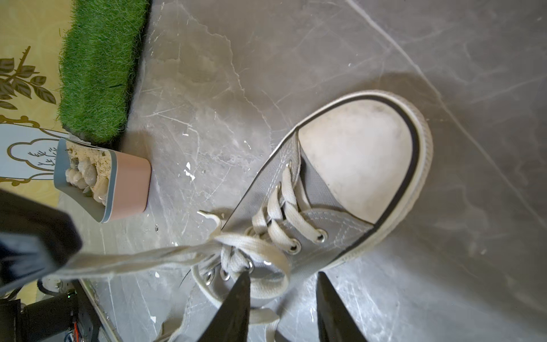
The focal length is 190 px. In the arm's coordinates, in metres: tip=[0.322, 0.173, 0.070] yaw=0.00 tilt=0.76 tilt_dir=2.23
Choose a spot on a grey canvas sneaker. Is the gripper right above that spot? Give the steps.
Grey canvas sneaker: at (310, 207)
Going straight down, the gripper lands at: (298, 268)
Error right in the image ≈ 0.008 m
Error up in the image ≈ 0.034 m
Image right, in the arm's axes = (cos(yaw), sin(yaw)) = (cos(0.00), sin(0.00)) = (1.000, 0.000)
Image up, in the arm's axes = (-sin(yaw), cos(yaw)) = (0.000, 1.000)
Move = error right × image right + error up × image up = 0.008 × (1.000, 0.000) + 0.034 × (0.000, 1.000) = (0.008, 0.034) m
Goal = tip + move = (0.322, 0.173) + (0.008, 0.034) = (0.330, 0.207) m
Distance to move = √(0.008² + 0.034²) = 0.035 m
Lined up (within 0.02 m)? 0.035 ≥ 0.02, so no
